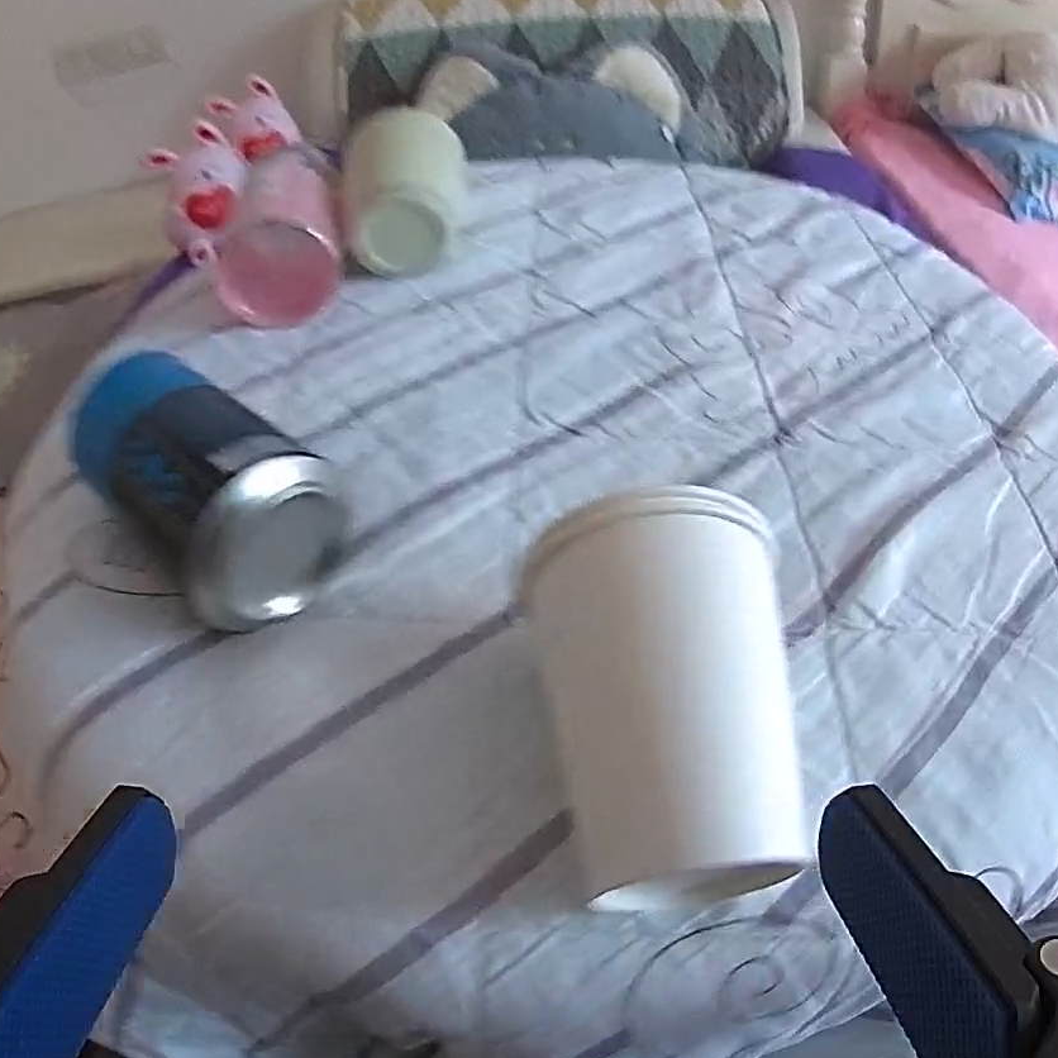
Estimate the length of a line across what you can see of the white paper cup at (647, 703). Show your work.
True size: about 5.9 cm
Opposite edges: (553, 724), (787, 672)
Apparent size = sqrt((787 - 553)^2 + (724 - 672)^2) = 240 px
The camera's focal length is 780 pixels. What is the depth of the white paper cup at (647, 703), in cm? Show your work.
Depth = focal length * true size / apparent size = 780 * 5.9 / 240 = 19.2 cm
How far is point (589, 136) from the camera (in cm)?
90.4
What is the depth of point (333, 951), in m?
0.194
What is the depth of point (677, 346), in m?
0.357
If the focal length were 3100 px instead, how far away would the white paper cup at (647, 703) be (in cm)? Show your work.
Depth = focal length * true size / apparent size = 3100 * 5.9 / 240 = 76.2 cm
